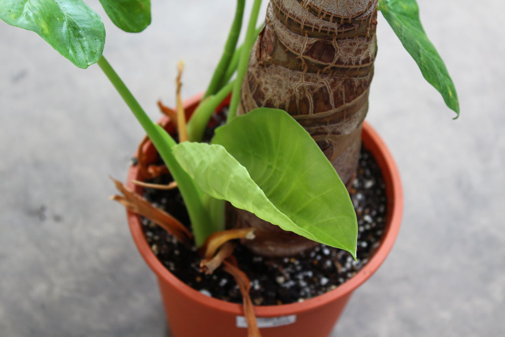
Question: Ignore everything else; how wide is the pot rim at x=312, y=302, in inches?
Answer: ~9.2in.

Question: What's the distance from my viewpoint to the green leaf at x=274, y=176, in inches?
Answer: ~23.0in.

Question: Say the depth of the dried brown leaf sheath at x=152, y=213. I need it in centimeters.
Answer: ~72.8cm.

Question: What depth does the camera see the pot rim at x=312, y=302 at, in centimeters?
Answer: ~69.5cm.

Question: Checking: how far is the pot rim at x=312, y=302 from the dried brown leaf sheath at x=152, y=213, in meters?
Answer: ~0.169m.

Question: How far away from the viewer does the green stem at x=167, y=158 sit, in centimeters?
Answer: ~65.3cm.

